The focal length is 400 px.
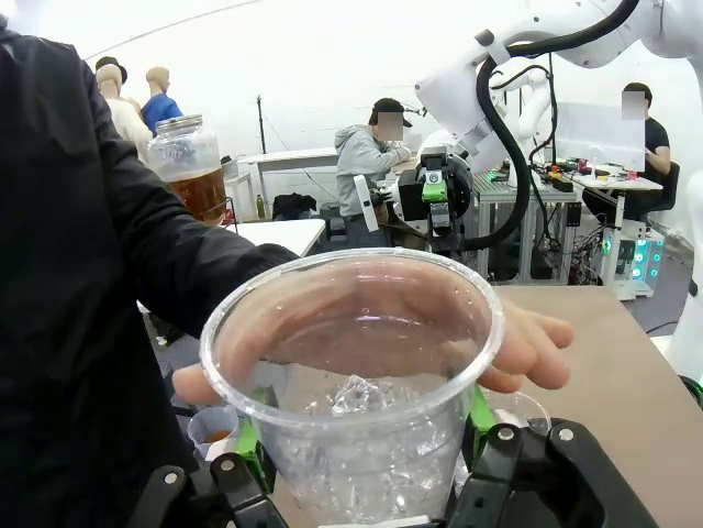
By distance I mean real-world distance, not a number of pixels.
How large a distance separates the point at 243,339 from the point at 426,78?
1.677ft

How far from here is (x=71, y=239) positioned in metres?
0.29

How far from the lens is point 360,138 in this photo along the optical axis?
2373mm

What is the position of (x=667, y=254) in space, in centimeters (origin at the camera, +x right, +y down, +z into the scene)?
(309.2, -15.7, 303.5)

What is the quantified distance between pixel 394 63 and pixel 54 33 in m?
4.30

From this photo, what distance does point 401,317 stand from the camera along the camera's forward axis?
0.530 ft

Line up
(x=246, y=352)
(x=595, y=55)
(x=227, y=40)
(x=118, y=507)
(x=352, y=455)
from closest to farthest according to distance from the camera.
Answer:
(x=352, y=455)
(x=246, y=352)
(x=118, y=507)
(x=595, y=55)
(x=227, y=40)

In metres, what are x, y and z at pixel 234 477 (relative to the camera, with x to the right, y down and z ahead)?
(-0.032, 0.056, 0.095)

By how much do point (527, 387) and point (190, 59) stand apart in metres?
4.26

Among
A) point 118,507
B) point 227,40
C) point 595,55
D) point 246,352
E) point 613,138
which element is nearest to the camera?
point 246,352

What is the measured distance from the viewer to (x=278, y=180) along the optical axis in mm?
3485

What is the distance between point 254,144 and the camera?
3715 mm

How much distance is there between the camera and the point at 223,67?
11.388 ft

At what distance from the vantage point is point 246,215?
3454 mm

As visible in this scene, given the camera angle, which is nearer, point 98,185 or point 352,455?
point 352,455

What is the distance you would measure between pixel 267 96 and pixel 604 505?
12.973 feet

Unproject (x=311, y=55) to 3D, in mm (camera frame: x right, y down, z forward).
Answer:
(-377, -1981, 3296)

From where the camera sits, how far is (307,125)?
3557mm

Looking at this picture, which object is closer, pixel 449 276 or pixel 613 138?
pixel 449 276

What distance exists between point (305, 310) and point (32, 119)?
0.31 metres

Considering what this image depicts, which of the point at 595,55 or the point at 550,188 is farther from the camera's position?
the point at 550,188

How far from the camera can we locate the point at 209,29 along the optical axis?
332.7cm

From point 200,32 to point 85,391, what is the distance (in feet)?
13.74
